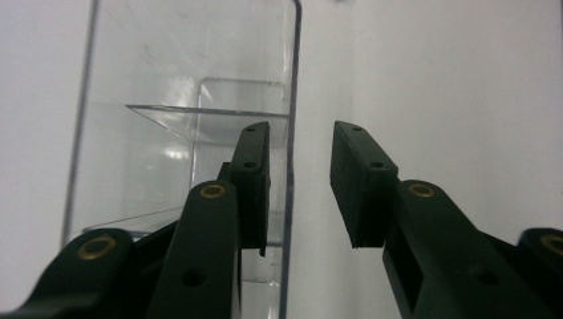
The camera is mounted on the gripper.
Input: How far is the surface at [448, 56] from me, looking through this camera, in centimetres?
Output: 19.7 cm
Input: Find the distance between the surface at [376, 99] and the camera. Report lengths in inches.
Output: 7.7 in
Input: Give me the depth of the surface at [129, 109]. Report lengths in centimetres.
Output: 19.7 cm
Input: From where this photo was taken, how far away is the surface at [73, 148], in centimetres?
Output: 19.4 cm
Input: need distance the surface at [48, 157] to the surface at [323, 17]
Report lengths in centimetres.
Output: 21.2 cm
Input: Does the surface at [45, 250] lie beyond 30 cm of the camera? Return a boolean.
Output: false
